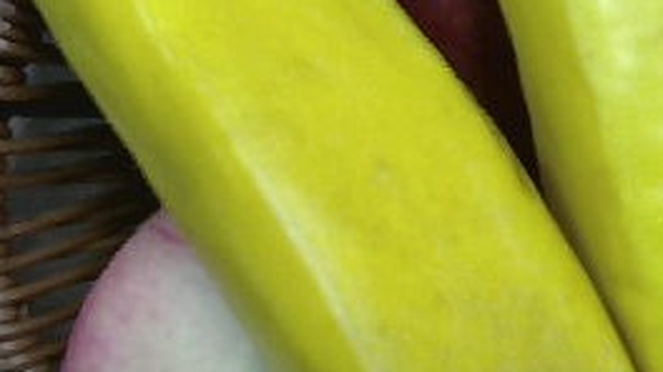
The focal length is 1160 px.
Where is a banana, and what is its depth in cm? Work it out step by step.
Pixel: (420, 307)
Edge pixels: (221, 282), (494, 126)
Span in pixels = √((494 - 221)² + (282 - 126)²) = 314 px
True span ≈ 3.9 cm
Depth = focal length · true span / span in pixels = 1160 · 3.9 / 314 = 14.4 cm
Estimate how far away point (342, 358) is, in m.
0.132
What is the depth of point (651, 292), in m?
0.135
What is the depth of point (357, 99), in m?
0.140
